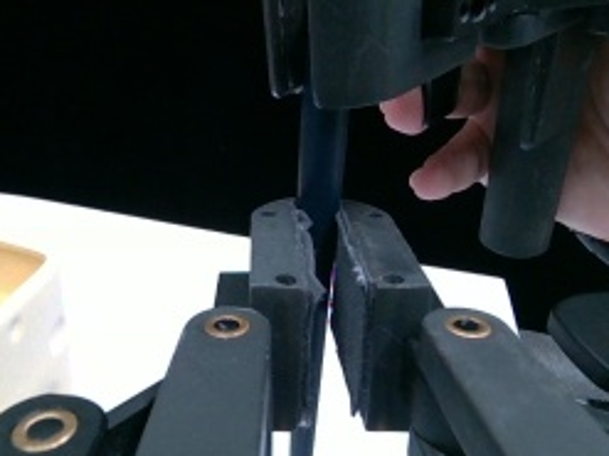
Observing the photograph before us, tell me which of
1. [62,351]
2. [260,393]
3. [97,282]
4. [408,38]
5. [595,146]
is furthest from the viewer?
[97,282]

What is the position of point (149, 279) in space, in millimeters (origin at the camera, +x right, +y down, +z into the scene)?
(-123, 41, 415)

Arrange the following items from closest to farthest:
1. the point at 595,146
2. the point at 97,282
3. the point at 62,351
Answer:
1. the point at 595,146
2. the point at 62,351
3. the point at 97,282

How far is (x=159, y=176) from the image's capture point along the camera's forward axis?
98.0 cm

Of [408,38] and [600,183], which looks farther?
[600,183]

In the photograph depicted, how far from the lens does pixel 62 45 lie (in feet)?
3.124

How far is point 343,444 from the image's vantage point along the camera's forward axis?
0.298 meters

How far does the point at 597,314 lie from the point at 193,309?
27.6cm

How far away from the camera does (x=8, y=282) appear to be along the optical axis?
0.243 meters

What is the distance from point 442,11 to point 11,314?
0.598 feet

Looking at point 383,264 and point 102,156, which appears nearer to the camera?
point 383,264

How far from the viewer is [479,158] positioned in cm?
19.1

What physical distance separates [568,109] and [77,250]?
390mm

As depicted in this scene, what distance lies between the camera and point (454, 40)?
0.093 metres

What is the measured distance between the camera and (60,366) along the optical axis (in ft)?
0.774

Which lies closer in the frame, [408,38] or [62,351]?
[408,38]

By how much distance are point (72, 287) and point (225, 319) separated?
36.0cm

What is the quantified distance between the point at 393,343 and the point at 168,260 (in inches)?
15.09

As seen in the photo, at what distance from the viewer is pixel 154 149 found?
0.960 m

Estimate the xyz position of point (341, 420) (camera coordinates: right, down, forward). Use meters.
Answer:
(0.022, 0.114, 0.314)

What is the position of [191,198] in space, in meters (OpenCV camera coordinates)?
(-0.208, -0.054, 0.973)

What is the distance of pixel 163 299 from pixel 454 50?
339mm

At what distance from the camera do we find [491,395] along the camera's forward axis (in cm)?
6.1
